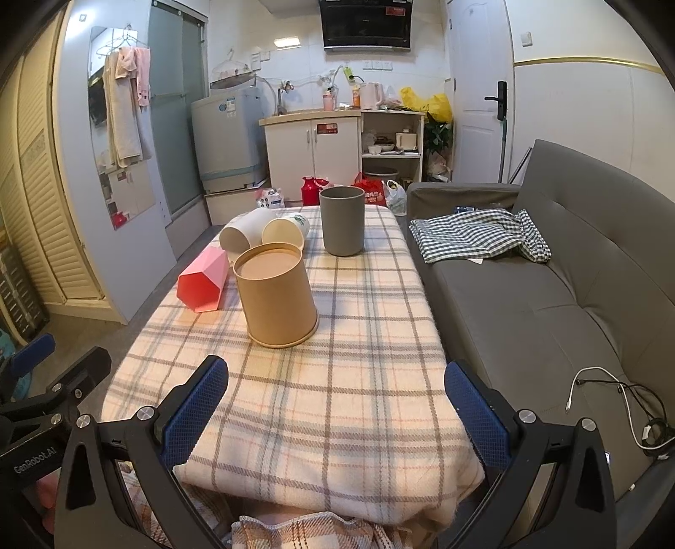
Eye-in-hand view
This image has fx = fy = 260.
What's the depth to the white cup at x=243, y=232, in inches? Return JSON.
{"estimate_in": 15.3}
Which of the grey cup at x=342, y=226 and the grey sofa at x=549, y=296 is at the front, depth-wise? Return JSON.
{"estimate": "grey cup"}
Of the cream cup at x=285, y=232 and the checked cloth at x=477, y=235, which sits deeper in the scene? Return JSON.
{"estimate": "checked cloth"}
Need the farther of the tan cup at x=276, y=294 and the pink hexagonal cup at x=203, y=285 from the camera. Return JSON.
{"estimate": "pink hexagonal cup"}
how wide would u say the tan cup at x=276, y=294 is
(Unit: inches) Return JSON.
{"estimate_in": 2.9}
